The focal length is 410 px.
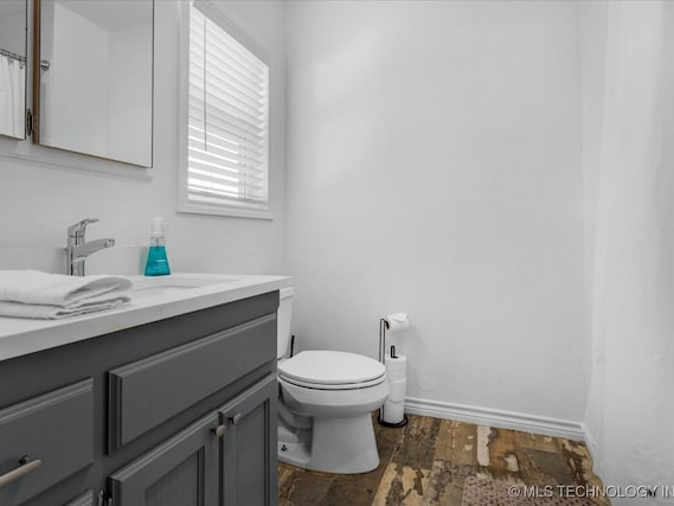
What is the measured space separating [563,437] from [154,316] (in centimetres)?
201

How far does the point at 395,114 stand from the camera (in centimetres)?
225

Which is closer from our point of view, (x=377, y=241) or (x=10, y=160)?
(x=10, y=160)

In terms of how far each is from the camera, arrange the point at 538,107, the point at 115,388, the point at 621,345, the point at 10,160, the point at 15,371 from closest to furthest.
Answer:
the point at 15,371, the point at 115,388, the point at 10,160, the point at 621,345, the point at 538,107

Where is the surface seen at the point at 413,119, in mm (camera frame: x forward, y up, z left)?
(2216, 721, -416)

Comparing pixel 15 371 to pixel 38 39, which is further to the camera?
pixel 38 39

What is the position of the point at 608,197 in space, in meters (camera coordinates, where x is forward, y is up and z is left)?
(1.55, 0.21, -1.04)

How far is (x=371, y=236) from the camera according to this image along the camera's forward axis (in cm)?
231

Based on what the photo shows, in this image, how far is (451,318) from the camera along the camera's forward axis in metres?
2.16

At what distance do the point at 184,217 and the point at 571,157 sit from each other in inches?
70.5

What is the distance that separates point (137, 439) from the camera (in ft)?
2.55

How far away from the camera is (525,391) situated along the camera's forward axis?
2.05 metres

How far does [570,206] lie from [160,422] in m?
1.94

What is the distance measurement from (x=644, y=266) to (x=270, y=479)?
1.38m

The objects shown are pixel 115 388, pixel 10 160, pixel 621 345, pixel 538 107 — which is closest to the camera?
pixel 115 388

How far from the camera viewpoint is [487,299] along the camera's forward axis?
82.7 inches

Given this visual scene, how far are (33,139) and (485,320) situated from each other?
197 cm

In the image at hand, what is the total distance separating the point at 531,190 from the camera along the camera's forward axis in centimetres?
202

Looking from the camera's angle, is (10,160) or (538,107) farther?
(538,107)

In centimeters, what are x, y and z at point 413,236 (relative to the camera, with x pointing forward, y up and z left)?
(222, 9, -42)

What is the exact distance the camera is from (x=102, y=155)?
1.32 metres

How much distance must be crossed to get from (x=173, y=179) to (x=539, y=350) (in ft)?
6.09

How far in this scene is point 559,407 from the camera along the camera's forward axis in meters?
1.99
